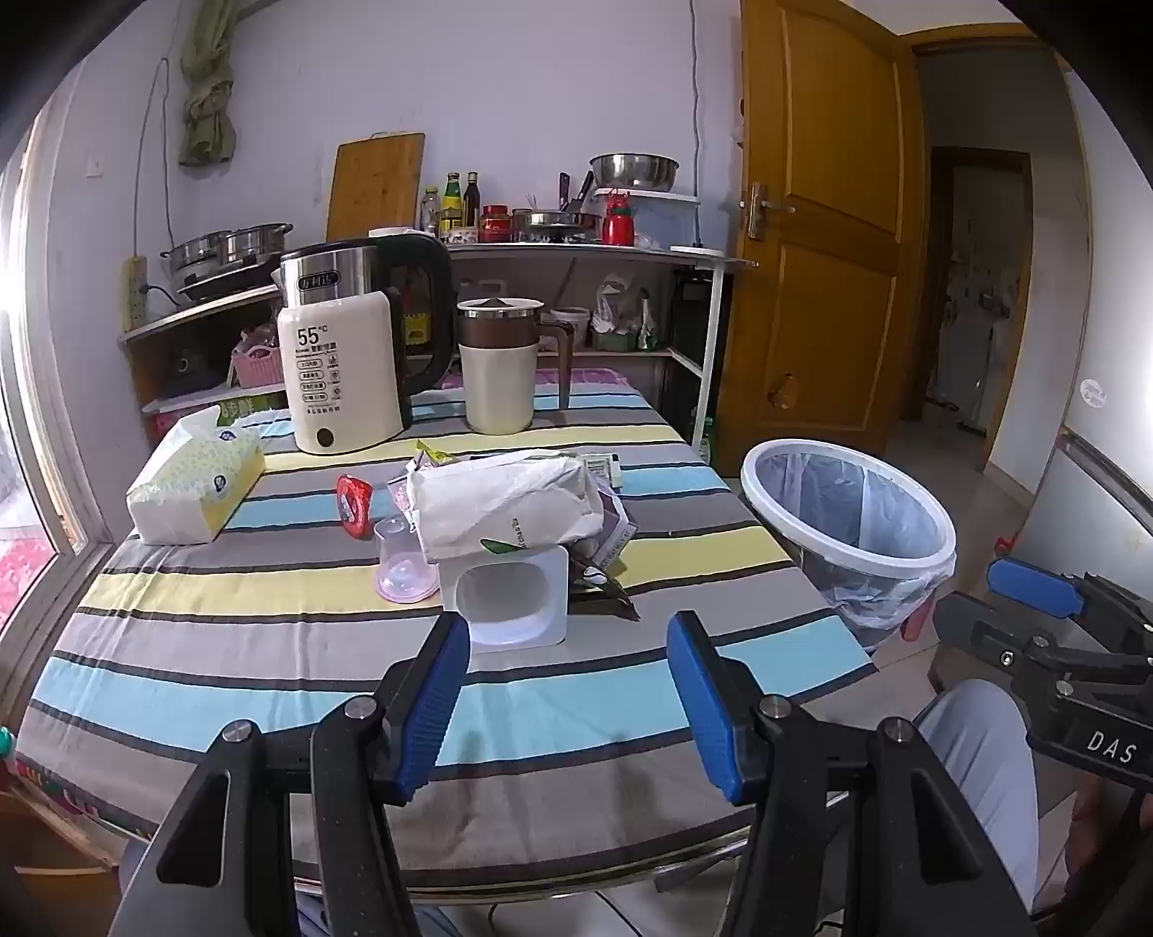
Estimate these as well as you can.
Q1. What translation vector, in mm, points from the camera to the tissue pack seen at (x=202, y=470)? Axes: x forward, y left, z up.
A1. 281, 316, 29

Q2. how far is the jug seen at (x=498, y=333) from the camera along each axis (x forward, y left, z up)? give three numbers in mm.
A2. 402, 71, 165

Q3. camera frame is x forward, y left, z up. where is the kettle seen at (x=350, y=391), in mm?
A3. 397, 222, 113

